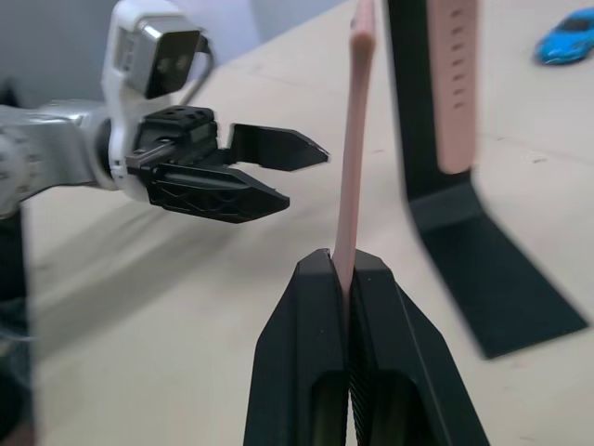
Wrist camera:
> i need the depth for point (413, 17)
About 0.172 m.
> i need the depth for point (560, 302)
About 0.198 m.
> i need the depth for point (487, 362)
About 0.188 m.
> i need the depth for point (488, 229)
About 0.244 m.
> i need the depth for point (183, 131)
About 0.214 m.
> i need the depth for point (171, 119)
About 0.219 m.
